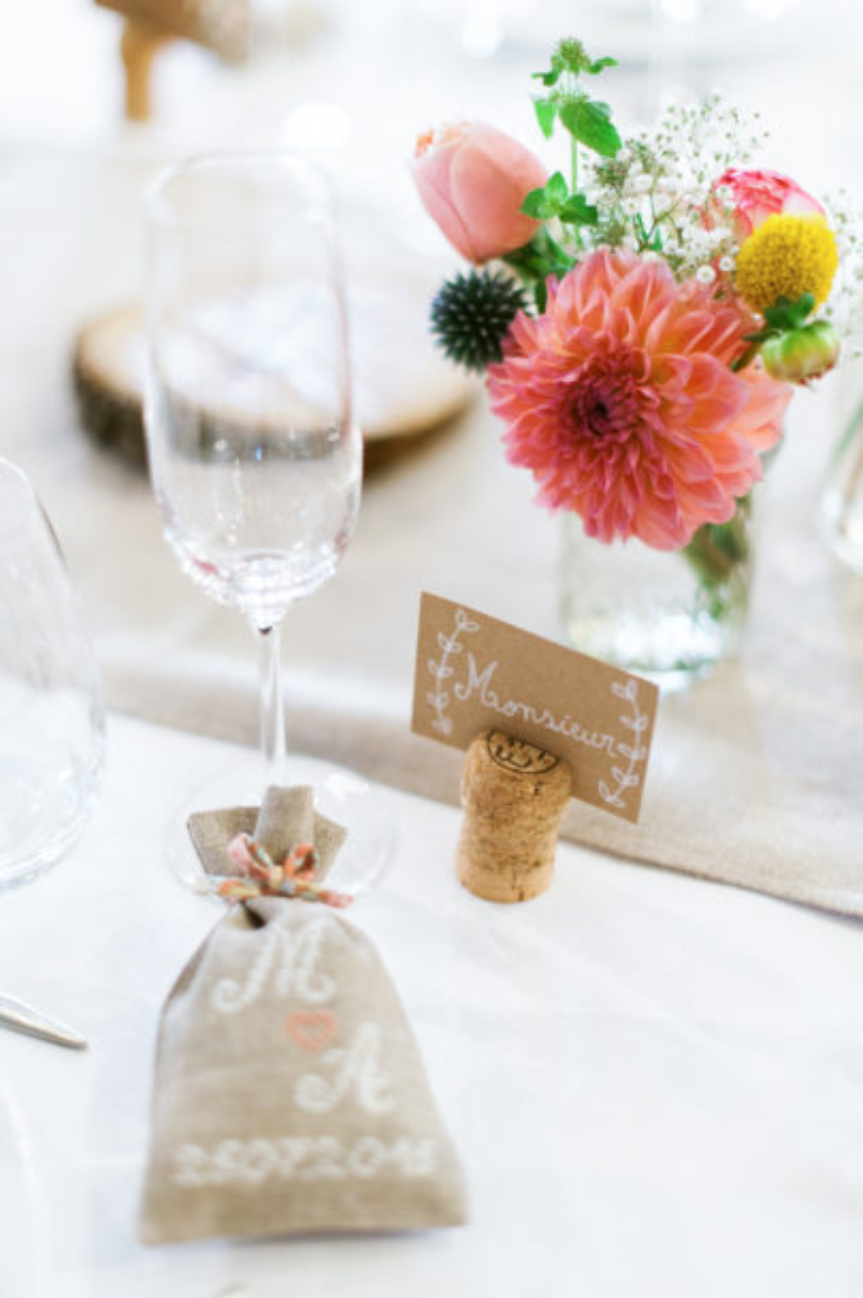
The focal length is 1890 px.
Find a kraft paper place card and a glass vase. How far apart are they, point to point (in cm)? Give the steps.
Kraft paper place card: pixel (533, 700), depth: about 60.2 cm
Glass vase: pixel (659, 599), depth: about 71.4 cm
Offset across the image: about 6.4 cm
Depth offset = 71.4 - 60.2 = 11.2 cm
Straight-line distance = sqrt(offset across the image^2 + depth offset^2) = sqrt(6.4^2 + 11.2^2) = 12.9 cm
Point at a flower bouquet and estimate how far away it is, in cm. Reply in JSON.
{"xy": [638, 342], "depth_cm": 58.4}
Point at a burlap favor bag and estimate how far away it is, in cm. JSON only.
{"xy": [290, 1073], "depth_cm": 52.0}
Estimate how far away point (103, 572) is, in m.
0.802
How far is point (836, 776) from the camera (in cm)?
68.2
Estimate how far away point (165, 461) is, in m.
0.561
